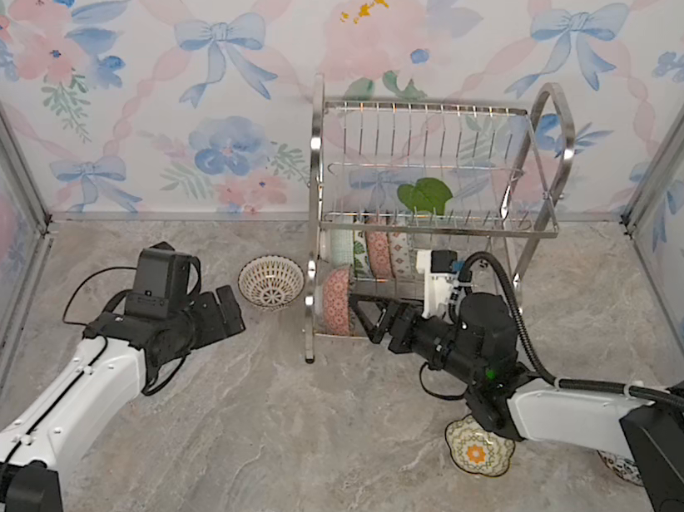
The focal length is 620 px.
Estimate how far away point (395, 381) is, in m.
1.00
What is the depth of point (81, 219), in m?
1.24
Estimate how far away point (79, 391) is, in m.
0.54
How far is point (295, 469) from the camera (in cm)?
91.3
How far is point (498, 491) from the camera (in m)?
0.89
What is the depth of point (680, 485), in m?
0.48
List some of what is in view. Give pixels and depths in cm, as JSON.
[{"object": "pale green grid bowl", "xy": [342, 239], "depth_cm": 101.7}, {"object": "green leaf-shaped dish", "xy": [429, 195], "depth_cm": 87.4}]
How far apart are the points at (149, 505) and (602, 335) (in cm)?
78.6
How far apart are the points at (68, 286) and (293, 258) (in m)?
0.41
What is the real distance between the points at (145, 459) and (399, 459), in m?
0.38
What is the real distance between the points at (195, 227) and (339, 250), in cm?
34.5
